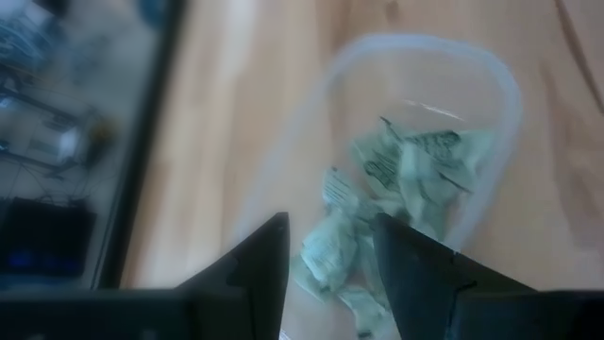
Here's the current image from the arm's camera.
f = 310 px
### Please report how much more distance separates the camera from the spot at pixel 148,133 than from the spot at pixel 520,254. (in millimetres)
213

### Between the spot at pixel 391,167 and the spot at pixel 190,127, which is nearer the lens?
spot at pixel 391,167

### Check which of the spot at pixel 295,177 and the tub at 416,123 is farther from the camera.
spot at pixel 295,177

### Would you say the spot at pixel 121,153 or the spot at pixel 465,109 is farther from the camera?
spot at pixel 121,153

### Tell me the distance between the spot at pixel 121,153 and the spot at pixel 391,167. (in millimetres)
2611

